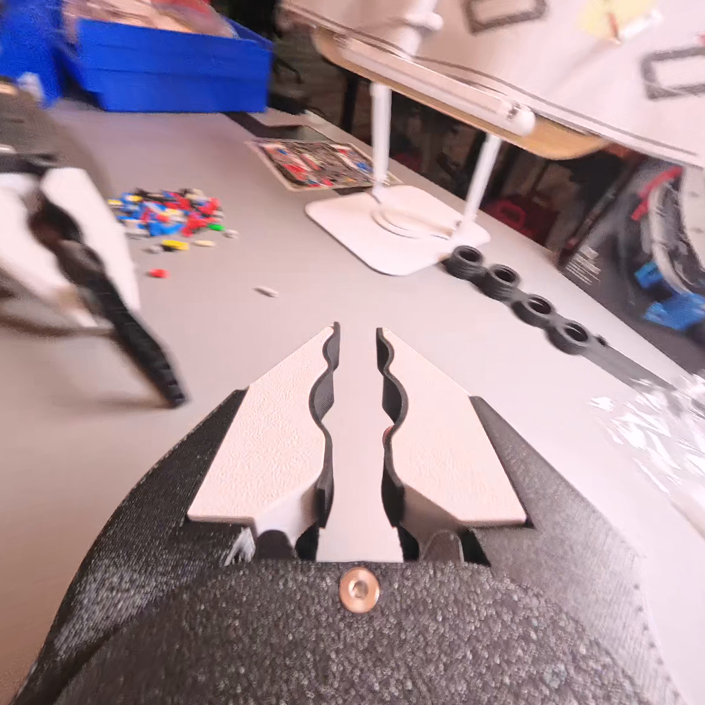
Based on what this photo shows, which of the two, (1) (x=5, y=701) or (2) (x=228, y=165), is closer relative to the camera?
(1) (x=5, y=701)

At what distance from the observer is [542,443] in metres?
0.254

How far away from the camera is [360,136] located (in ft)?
7.875

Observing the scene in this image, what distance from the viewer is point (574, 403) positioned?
290mm

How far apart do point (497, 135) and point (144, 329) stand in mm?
329

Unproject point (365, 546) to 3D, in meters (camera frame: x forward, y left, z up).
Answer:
(0.185, -0.008, -0.112)

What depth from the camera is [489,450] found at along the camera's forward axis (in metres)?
0.076

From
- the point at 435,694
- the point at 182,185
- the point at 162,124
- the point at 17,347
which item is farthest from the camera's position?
the point at 162,124

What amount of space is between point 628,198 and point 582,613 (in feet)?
1.539

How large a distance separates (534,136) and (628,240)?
0.197 metres

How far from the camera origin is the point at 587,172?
1.472m

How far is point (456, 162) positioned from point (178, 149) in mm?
2417

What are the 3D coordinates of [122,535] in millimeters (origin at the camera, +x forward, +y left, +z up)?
(60, 42, -33)

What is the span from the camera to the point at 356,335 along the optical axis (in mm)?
297

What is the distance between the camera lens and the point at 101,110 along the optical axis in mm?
512

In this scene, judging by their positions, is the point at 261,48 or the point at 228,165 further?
the point at 261,48

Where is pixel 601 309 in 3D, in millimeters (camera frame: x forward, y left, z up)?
(404, -313, 53)

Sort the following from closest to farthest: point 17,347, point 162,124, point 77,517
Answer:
point 77,517, point 17,347, point 162,124

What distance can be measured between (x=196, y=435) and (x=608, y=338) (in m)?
0.438

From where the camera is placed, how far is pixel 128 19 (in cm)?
48.2

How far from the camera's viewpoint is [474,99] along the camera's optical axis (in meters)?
0.276

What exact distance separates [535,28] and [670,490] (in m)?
0.367

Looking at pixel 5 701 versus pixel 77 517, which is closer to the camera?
pixel 5 701
